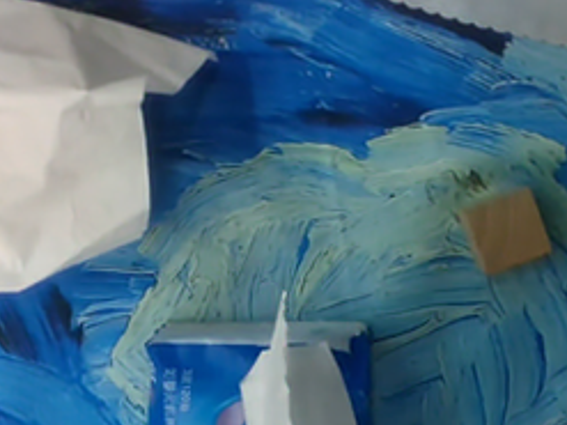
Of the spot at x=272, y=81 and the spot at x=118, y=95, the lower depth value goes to the spot at x=118, y=95.
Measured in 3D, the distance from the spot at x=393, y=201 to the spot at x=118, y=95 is 13 centimetres.
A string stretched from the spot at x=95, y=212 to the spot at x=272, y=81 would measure 10 centimetres.
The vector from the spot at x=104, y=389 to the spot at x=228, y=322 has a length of 6 centimetres.
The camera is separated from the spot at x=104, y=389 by 46 centimetres.
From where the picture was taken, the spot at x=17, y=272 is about 40 centimetres away.
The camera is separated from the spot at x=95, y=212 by 40 centimetres.
